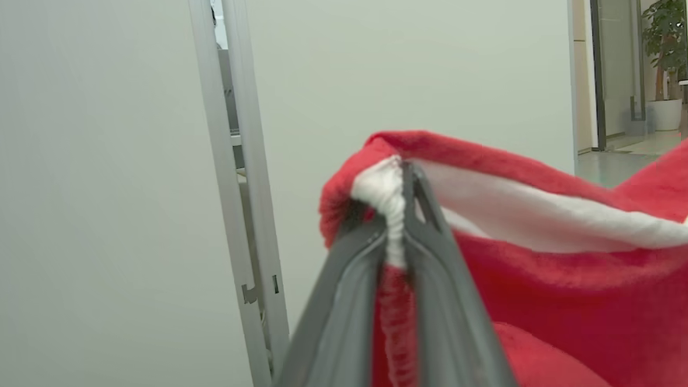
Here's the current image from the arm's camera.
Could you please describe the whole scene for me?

A dark gripper is holding a piece of red and white fabric in the foreground. Behind it are large pale panels with a narrow gap between metal edges, and a green plant in a white pot can be seen at the upper right.

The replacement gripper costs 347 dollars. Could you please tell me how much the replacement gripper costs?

The replacement gripper costs 347 dollars.

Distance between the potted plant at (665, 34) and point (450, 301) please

4.540 m

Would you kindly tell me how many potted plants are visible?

There is one potted plant visible, in the background at the upper right.

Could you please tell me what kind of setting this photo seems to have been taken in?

It appears to be an indoor space with plain, pale panels, possibly an office or a lab.

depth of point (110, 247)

0.600 m

